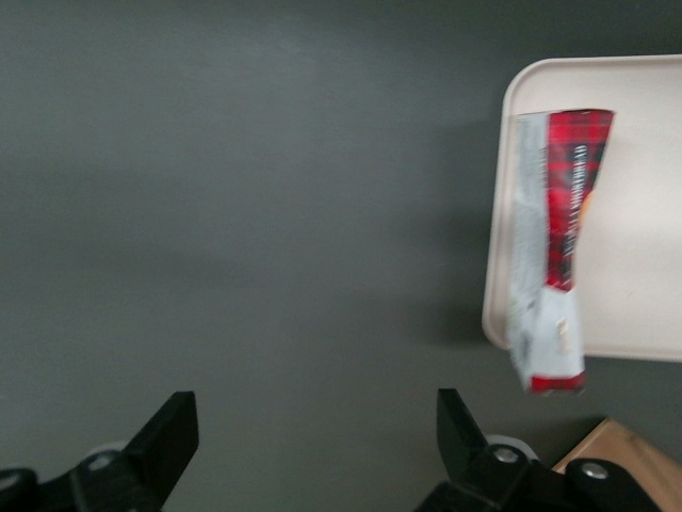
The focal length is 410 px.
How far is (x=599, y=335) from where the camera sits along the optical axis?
0.400 meters

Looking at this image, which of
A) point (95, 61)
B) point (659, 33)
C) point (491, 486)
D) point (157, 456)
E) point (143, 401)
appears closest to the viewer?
point (491, 486)

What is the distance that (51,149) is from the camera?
17.02 inches

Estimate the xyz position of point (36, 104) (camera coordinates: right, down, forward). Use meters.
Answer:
(-0.314, -0.161, 0.420)

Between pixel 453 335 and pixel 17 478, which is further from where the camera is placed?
pixel 453 335

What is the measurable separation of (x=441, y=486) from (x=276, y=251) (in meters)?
0.359

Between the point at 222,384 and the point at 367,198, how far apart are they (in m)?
0.279

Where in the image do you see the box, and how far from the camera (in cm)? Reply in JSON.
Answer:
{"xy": [554, 244], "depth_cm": 28.2}

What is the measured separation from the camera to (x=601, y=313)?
393mm

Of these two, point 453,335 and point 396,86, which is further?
point 453,335

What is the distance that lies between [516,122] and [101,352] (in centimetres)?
52.2

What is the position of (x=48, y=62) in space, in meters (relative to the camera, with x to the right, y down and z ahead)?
(-0.291, -0.196, 0.406)

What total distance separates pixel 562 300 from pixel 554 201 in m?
0.073

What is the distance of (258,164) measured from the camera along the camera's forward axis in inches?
15.93

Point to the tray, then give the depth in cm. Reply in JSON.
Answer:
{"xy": [639, 212], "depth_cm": 36.4}

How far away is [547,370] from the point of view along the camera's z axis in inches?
12.34

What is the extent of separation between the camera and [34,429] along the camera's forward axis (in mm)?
557

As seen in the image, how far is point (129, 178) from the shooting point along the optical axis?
429 mm

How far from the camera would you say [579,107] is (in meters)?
0.348
